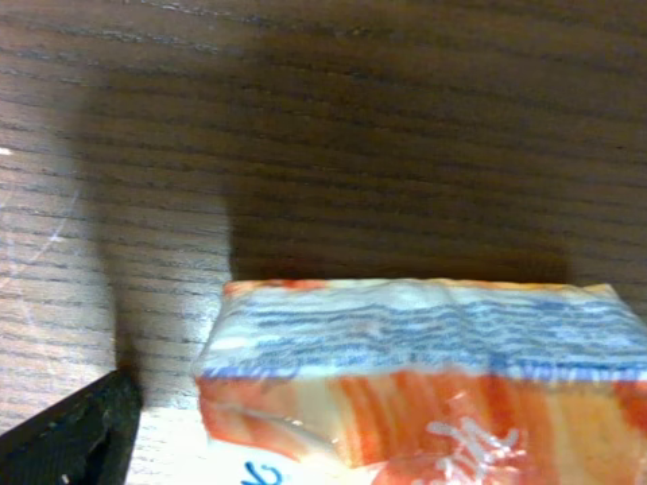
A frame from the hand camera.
> What depth does the camera see the surface at (382, 151) at?
7.6 cm
> What distance separates the surface at (434, 404) from the surface at (113, 49)?
7.4 cm
> The surface at (89, 311) and the surface at (113, 49): which one is nearer to the camera?
the surface at (113, 49)
> Is the surface at (434, 404) farther from the camera than the surface at (471, 275), or is it the other way around?
the surface at (471, 275)
> Depth to the surface at (53, 128), please.
7.6 cm
> What is the depth value of the surface at (388, 235)?
8.3 cm
